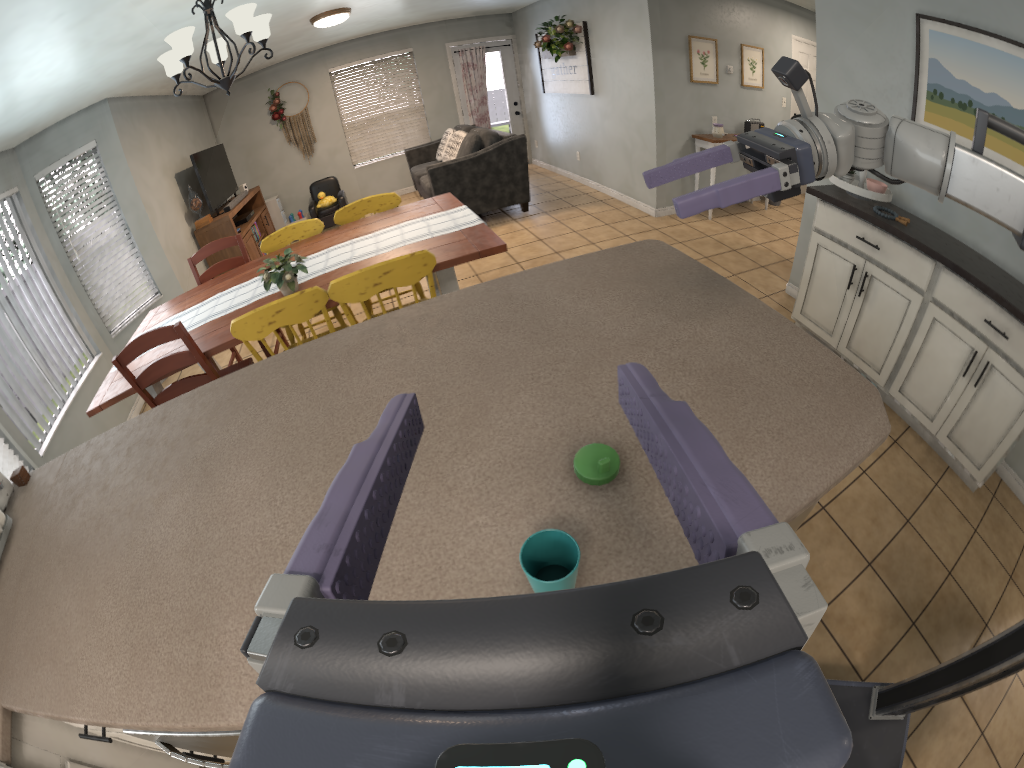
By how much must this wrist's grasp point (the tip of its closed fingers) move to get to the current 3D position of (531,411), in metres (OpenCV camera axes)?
(0.031, 0.042, 0.549)

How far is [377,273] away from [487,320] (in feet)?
2.281

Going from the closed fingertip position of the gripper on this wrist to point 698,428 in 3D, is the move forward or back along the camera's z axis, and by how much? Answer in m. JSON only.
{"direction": "back", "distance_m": 0.058}

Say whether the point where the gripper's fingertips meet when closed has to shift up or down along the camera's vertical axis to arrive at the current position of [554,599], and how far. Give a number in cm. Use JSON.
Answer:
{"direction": "down", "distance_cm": 2.7}

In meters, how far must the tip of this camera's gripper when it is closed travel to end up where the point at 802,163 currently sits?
0.338

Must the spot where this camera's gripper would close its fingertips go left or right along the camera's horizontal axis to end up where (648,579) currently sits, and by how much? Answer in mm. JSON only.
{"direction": "right", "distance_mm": 18}

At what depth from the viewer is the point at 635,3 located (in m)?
2.426

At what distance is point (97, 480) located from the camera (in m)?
0.712

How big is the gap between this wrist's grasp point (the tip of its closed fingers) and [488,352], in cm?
69.5

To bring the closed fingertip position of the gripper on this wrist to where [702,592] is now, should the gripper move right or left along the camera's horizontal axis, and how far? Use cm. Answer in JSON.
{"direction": "right", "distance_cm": 2.6}

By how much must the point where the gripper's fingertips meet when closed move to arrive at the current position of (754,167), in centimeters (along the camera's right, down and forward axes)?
(23.7, -22.0, 16.1)

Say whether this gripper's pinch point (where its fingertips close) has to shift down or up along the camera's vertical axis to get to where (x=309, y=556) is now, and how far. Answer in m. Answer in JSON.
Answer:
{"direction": "down", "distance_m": 0.034}

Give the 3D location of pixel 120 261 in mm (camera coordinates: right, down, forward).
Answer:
(-3157, -988, 2234)

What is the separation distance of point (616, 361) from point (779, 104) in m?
4.760

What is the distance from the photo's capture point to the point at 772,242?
122.09 inches

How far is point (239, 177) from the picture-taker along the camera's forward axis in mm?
4453

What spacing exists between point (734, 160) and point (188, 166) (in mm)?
5126

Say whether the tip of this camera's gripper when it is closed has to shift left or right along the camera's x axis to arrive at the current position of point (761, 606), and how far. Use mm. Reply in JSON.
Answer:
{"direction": "right", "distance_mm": 33}

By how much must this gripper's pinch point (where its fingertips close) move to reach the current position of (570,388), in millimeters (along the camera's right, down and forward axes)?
(102, 3, 578)

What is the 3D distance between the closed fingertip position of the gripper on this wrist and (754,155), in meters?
0.359
